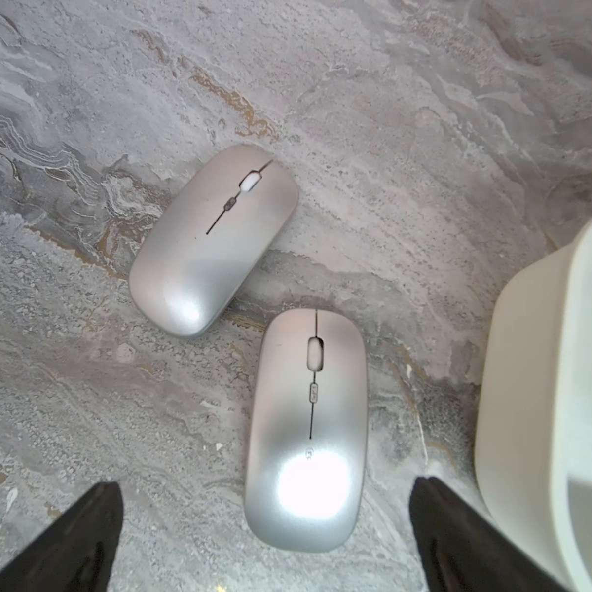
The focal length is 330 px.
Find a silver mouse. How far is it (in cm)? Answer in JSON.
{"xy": [213, 233], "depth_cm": 17.0}
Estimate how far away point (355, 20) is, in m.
0.226
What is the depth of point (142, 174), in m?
0.203
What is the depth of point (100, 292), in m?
0.189
